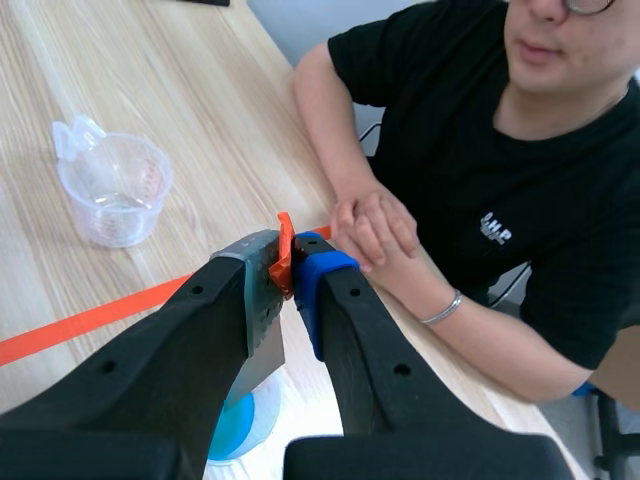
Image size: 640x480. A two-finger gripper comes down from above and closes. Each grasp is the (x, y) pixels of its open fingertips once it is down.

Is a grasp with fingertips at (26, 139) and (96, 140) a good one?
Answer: No

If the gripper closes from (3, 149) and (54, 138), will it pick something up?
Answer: No

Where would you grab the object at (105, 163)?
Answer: [[32, 205], [106, 202]]

